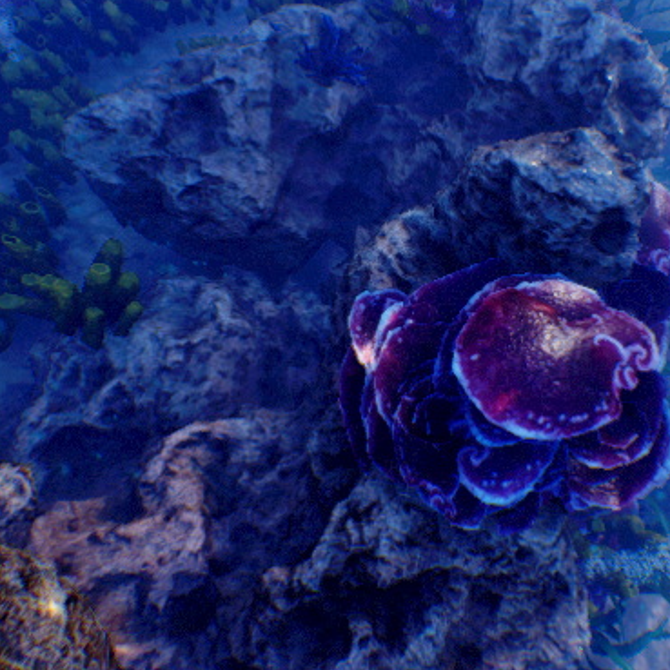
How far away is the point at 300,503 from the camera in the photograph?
11.9ft

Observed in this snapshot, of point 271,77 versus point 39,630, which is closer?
point 39,630

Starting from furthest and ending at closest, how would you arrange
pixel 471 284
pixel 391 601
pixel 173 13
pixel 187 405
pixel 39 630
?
pixel 173 13 → pixel 187 405 → pixel 471 284 → pixel 391 601 → pixel 39 630

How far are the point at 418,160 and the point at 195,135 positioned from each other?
1792mm

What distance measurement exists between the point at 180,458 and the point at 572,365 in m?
2.45

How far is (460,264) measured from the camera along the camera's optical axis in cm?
364

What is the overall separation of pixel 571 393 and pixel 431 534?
0.91m

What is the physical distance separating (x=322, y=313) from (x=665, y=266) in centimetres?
276

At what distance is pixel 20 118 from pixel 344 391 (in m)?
4.62

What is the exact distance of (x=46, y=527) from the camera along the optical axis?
3616 mm

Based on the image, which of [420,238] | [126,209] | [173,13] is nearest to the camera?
[420,238]

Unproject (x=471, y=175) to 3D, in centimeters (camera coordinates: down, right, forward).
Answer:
(-101, 86, 345)

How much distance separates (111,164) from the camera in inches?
176

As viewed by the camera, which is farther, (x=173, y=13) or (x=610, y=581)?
(x=173, y=13)

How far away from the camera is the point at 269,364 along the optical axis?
4871 millimetres

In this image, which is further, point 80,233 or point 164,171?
point 80,233

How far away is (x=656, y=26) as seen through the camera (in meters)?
6.87

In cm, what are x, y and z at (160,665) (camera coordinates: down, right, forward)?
(155, -79, 325)

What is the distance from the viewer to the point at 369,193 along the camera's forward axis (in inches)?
208

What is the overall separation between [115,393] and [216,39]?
367 cm

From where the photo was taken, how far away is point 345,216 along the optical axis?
18.2ft

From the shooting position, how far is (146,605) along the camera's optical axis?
342cm

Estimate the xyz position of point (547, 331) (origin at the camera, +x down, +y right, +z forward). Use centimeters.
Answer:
(-2, 103, 270)
